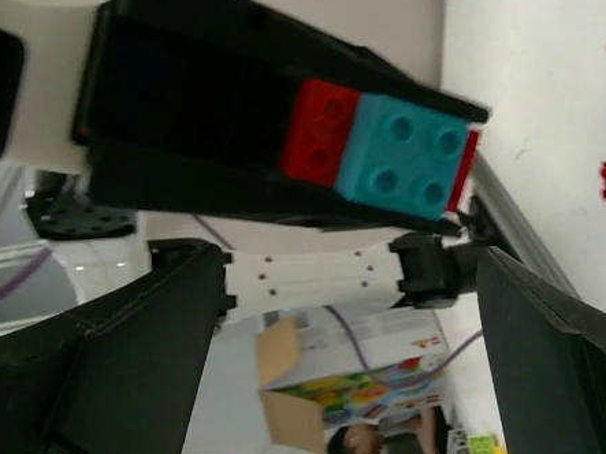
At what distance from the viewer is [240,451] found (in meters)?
3.09

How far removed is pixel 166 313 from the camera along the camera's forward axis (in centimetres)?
11.4

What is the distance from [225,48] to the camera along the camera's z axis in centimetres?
17.5

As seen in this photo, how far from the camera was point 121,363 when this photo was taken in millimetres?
96

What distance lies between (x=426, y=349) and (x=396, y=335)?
0.205 ft

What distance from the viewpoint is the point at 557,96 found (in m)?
0.46

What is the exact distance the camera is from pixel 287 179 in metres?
0.18

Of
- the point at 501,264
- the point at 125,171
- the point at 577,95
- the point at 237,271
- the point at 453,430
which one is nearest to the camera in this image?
the point at 501,264

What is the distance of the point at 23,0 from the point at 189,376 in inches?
5.08

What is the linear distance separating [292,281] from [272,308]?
0.109ft

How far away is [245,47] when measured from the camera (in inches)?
6.88

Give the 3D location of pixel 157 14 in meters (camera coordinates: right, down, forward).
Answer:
(-0.045, -0.066, 0.167)

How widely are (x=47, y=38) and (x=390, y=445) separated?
2950 mm

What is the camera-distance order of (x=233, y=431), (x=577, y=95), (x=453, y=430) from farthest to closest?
(x=233, y=431) → (x=453, y=430) → (x=577, y=95)

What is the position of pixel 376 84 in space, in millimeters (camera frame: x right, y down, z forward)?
(24, -46, 169)

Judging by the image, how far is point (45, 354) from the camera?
7.8 cm

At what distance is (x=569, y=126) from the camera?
1.471ft

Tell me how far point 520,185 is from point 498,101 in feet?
0.34

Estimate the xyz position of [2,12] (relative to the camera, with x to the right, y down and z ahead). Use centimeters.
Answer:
(-9.2, -6.6, 17.0)

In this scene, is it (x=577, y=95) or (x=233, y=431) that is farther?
(x=233, y=431)

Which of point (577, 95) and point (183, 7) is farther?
point (577, 95)

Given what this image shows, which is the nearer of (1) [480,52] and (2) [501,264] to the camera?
(2) [501,264]
